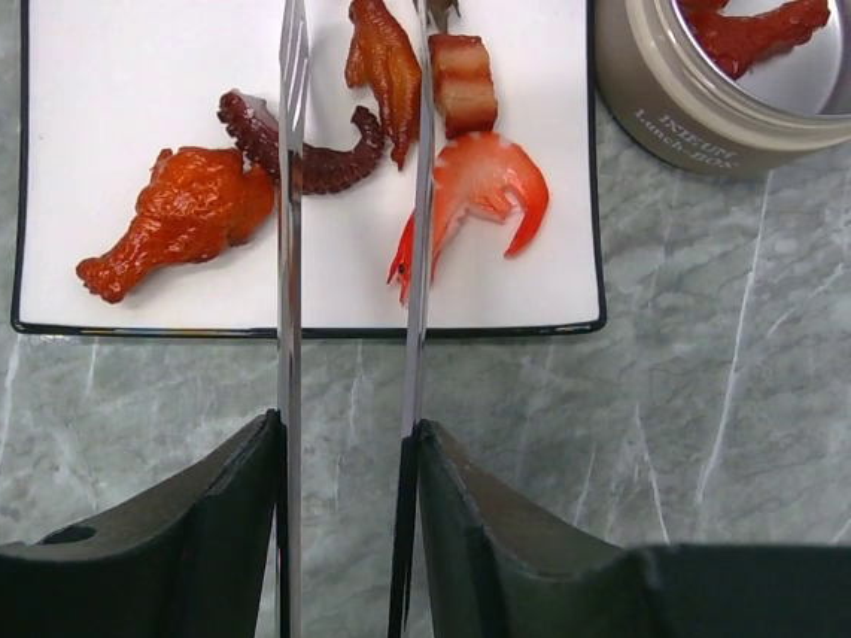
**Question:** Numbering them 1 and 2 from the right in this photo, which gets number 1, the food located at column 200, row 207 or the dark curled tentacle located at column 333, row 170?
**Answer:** The dark curled tentacle.

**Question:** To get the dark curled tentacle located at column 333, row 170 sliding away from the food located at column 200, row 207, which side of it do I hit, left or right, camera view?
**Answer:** Left.

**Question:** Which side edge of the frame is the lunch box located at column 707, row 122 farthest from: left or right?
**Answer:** Left.

